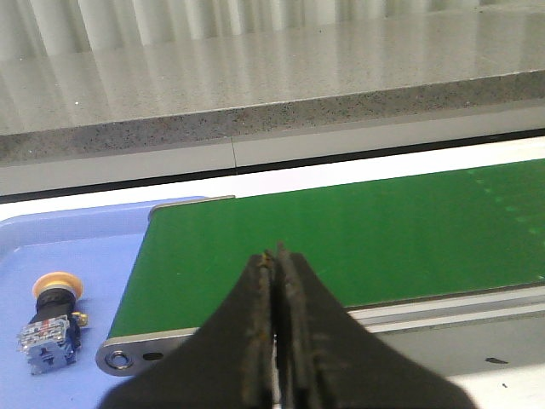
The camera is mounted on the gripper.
Query: Depth estimate for the green belt near (341, 239), please. (in mm) Answer in JSON.
Result: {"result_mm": 311}
Query: which of the button near (51, 319) and the blue tray near (86, 239) does the camera see from farther away
Answer in JSON.
Result: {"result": "blue tray"}
Query: Looking at this photo, is the point at (79, 339) farther from the camera than the point at (140, 351)? Answer in JSON.
Result: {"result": true}
Query: Along the viewing direction, how far away is the point at (67, 198)? (in mm) Answer in JSON.
Result: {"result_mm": 550}
Query: How far does the camera sit from the point at (88, 306)? (in mm) Answer in JSON.
Result: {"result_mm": 370}
Query: Say which is nearer to the lens: the point at (413, 327) or the point at (124, 149). Answer in JSON.
Result: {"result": "point at (413, 327)"}
Query: what is distance between the button near (51, 319) and the point at (124, 149)
(in mm) Answer in JSON.
Result: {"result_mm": 269}
